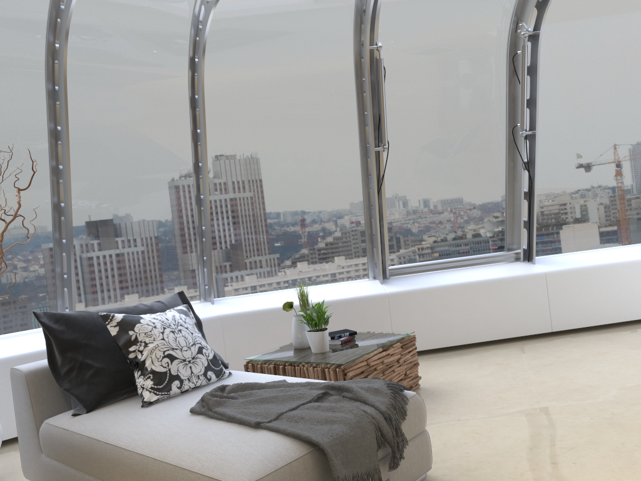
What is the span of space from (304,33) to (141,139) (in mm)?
1687

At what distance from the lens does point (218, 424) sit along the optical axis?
7.96 feet

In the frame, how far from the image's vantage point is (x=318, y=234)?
18.0ft

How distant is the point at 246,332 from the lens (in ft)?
16.5

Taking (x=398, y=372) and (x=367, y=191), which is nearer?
(x=398, y=372)

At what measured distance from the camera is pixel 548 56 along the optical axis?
5268 millimetres

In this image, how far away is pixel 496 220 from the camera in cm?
566

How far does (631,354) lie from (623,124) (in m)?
2.42

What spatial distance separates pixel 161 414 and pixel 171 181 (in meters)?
2.76

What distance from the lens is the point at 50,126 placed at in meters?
4.29

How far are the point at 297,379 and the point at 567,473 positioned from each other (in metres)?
1.41

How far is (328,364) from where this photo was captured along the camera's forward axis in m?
3.52

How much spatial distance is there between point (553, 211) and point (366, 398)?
159 inches

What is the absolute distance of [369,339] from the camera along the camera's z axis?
4.12m

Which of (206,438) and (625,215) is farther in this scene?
(625,215)

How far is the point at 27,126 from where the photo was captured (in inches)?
166

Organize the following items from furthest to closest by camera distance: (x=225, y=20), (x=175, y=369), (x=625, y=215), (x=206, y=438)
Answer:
(x=625, y=215)
(x=225, y=20)
(x=175, y=369)
(x=206, y=438)

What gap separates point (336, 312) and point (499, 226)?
6.44 feet

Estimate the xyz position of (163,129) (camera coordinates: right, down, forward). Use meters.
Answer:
(-1.38, -0.98, 4.87)

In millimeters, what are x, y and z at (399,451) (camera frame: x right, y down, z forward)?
(343, 916, 2407)

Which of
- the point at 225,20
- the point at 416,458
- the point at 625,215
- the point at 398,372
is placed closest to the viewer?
the point at 416,458

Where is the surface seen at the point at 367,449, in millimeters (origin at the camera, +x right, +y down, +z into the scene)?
(187, 840, 2227)
